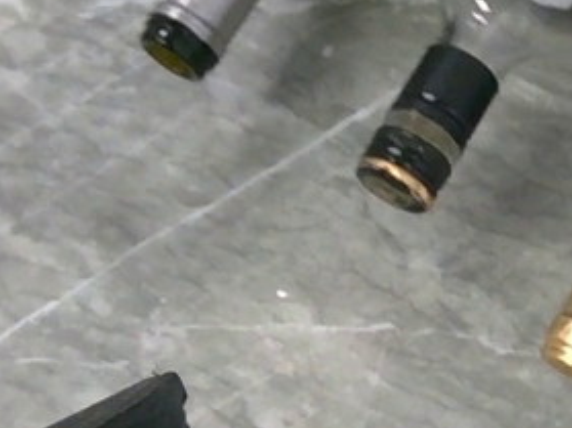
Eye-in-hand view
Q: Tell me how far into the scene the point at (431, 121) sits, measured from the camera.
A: 0.291m.
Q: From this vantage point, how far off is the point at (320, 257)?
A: Depth: 0.362m.
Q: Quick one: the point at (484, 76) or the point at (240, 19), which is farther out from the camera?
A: That would be the point at (240, 19).
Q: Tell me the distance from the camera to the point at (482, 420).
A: 0.324m, roughly.
